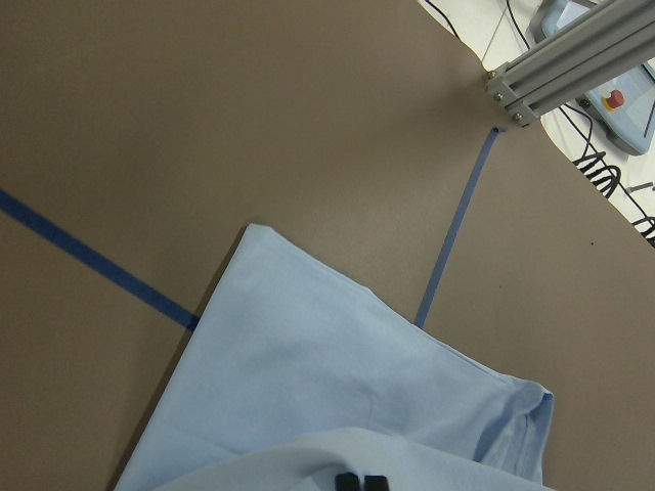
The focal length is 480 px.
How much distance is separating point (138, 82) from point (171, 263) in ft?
0.430

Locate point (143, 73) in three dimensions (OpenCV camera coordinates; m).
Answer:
(-0.131, -0.125, 0.338)

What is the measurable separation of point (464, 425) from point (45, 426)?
31.2cm

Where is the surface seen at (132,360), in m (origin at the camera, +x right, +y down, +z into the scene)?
(-0.120, 0.069, 0.293)

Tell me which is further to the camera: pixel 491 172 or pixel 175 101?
pixel 491 172

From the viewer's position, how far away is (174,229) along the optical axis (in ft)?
1.064

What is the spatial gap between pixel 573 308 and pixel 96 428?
1.547 ft

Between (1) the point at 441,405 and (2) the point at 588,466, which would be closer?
(1) the point at 441,405

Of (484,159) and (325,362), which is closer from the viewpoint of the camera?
(325,362)

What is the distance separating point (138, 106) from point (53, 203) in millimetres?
89

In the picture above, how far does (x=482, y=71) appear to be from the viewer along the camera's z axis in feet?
1.728

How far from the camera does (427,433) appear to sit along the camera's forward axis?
0.387 metres

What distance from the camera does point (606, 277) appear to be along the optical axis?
0.563 meters

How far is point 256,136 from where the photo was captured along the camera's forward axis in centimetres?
37.2

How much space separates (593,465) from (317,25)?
506mm

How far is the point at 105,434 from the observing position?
0.277 m

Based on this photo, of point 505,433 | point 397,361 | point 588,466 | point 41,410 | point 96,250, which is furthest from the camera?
point 588,466

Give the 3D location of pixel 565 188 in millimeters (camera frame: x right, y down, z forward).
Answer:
(280, -70, 560)

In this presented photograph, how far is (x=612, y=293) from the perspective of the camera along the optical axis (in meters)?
0.562

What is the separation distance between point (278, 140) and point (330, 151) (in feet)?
0.154

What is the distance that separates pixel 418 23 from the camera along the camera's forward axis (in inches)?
19.52

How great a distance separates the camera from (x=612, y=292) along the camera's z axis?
0.562 meters

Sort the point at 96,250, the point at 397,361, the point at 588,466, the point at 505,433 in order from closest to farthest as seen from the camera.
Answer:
the point at 96,250
the point at 397,361
the point at 505,433
the point at 588,466
